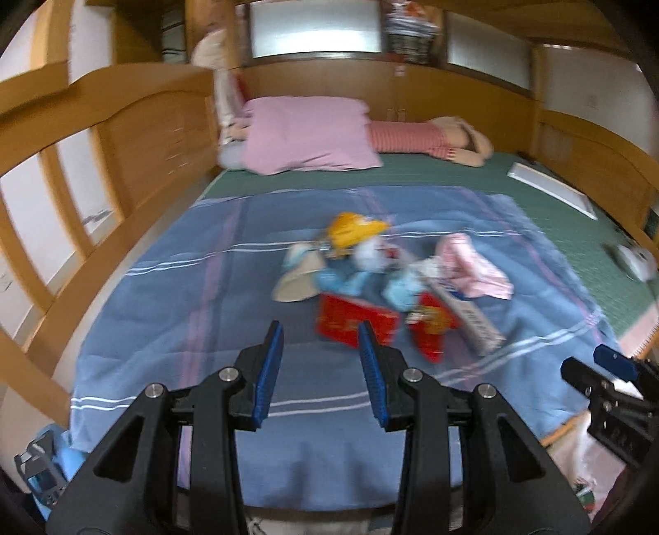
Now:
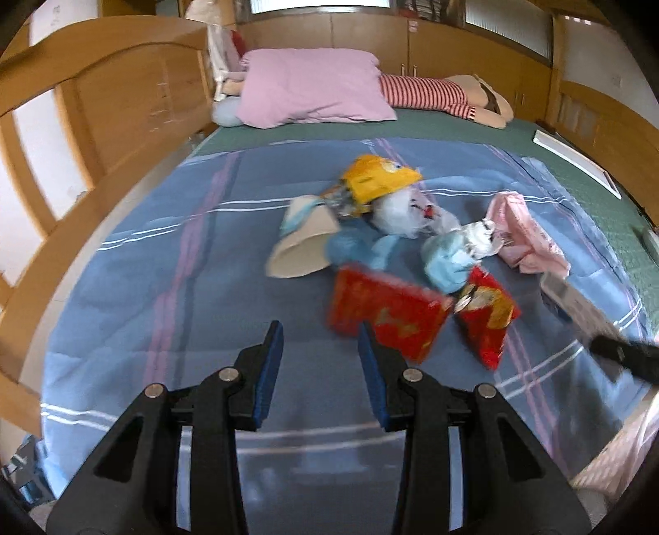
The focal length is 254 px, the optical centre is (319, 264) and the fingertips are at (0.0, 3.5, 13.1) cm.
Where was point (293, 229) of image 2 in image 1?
[292, 267]
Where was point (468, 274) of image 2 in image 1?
[419, 298]
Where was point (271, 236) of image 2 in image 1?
[275, 271]
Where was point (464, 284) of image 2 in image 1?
[415, 305]
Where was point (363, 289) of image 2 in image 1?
[341, 310]
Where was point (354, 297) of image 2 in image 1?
[335, 315]
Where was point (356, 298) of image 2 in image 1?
[336, 315]
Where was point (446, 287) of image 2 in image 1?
[401, 307]
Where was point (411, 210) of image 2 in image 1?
[376, 253]
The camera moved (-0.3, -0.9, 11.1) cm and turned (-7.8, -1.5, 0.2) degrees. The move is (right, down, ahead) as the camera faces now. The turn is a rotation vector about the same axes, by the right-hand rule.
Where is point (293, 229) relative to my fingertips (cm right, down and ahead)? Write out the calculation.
In image 1: (292, 267)
Lens distortion: small
Corrected for the turn = (292, 267) rotated by (7.8, 1.5, -0.2) degrees = (298, 232)
Disparity in x = 298 - 293 = 5 px, too small to triangulate
Depth by eye ≈ 27.6 cm
Right of the camera = (x - centre x) * depth / focal length = (293 - 319) * 27.6 / 254 = -2.8 cm
Down from the camera = (y - centre y) * depth / focal length = (229 - 264) * 27.6 / 254 = -3.8 cm
From the fingertips = (right, down, depth) - fingertips = (-2.8, -3.8, 27.6) - (0.0, 3.5, 13.1) = (-2.8, -7.3, 14.5) cm
Between the fingers? no
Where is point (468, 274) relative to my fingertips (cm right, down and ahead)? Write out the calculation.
In image 1: (419, 298)
Lens distortion: too large to triangulate
Depth by eye ≈ 22.4 cm
Right of the camera ≈ 15.1 cm
Down from the camera ≈ 1.0 cm
From the fingertips = (right, down, depth) - fingertips = (15.1, 1.0, 22.4) - (0.0, 3.5, 13.1) = (15.1, -2.5, 9.3) cm
Between the fingers? no
